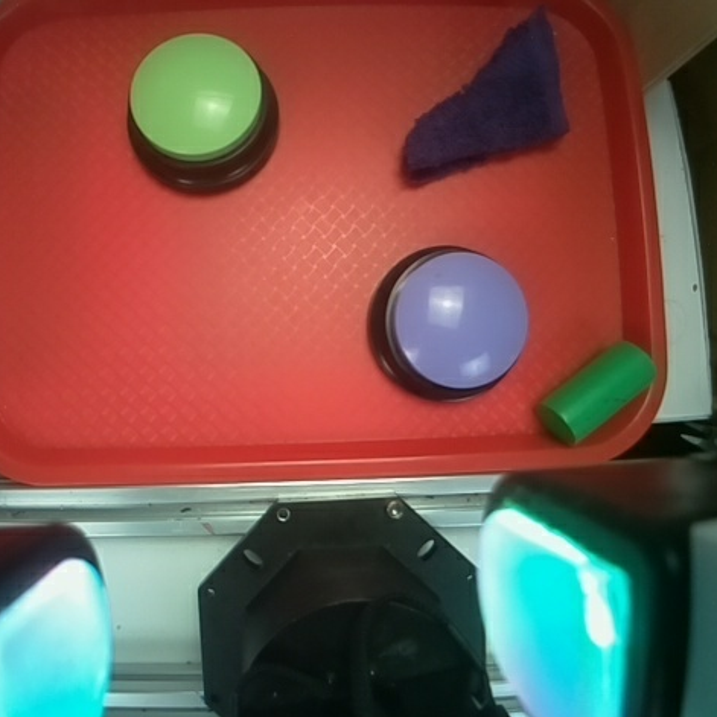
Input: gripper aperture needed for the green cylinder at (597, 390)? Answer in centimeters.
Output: 3.1 cm
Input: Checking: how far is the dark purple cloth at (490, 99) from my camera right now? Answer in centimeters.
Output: 27.9 cm
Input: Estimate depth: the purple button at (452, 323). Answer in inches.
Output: 10.3 in
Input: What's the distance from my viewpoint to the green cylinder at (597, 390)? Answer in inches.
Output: 10.7 in
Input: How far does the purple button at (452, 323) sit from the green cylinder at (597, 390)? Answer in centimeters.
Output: 9.2 cm
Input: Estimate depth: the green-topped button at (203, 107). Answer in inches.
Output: 10.1 in
